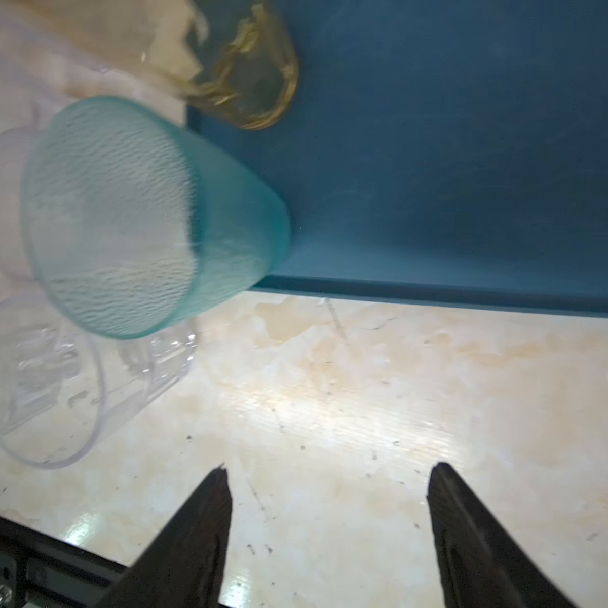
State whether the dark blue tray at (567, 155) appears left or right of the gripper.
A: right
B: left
A
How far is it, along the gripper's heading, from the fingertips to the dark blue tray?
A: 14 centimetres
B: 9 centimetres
A
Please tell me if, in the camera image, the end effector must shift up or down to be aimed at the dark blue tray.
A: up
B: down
A
